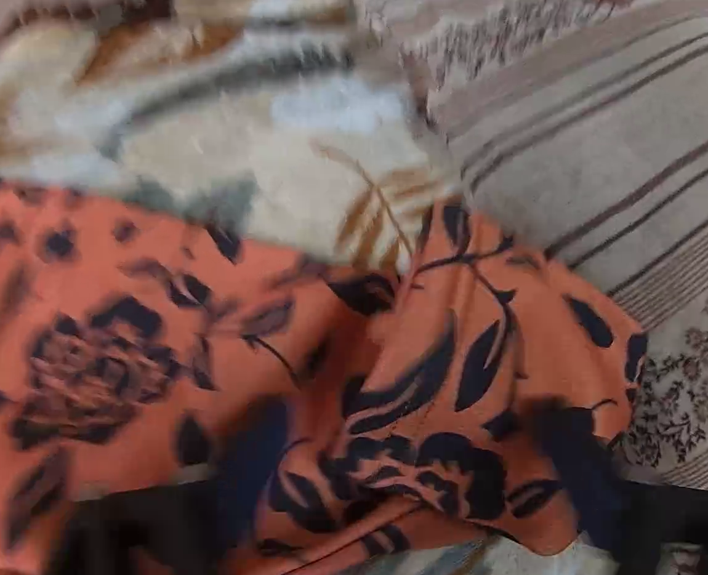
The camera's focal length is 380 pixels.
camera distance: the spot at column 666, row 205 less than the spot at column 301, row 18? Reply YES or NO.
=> YES
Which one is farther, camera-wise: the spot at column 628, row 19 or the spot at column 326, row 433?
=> the spot at column 628, row 19
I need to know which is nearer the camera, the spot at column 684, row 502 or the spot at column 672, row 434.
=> the spot at column 684, row 502
